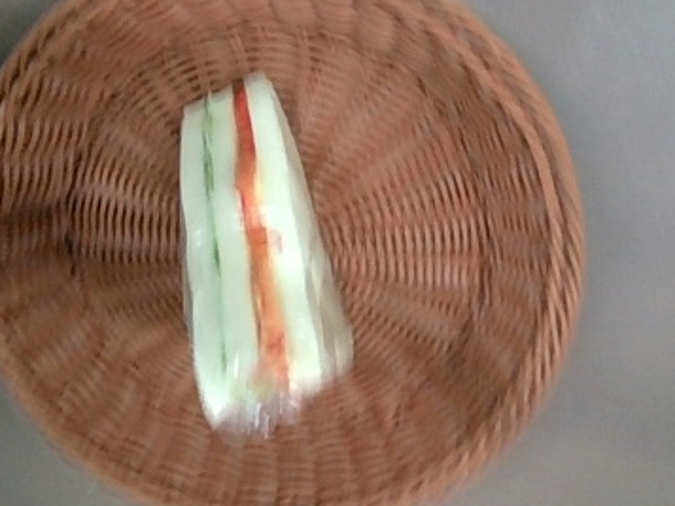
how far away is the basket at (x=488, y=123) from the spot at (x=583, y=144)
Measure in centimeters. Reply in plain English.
In the real scene, the spot at (x=583, y=144) and the basket at (x=488, y=123) are separated by 6.4 centimeters, point to point.
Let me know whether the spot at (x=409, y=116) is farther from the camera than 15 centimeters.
Yes.
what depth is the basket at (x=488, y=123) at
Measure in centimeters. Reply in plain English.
The range from the camera to the basket at (x=488, y=123) is 33.4 centimeters.
